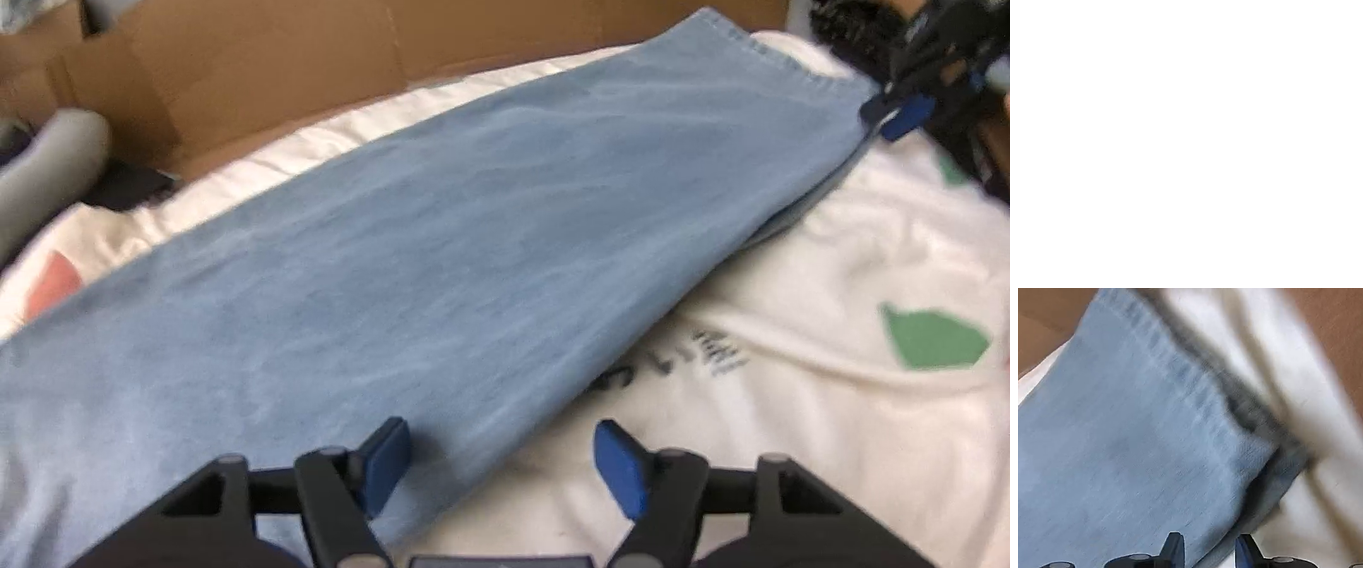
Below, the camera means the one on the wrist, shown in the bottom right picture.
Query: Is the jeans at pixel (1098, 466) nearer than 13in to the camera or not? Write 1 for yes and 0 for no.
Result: 1
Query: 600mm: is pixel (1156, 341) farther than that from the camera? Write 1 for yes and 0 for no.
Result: 0
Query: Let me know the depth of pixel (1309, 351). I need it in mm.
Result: Close to 202mm.
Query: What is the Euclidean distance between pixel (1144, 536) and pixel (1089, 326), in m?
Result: Around 0.195m.
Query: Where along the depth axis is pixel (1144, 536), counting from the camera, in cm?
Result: 21.1cm, roughly.
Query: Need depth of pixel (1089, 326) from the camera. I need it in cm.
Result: Maybe 31.1cm.
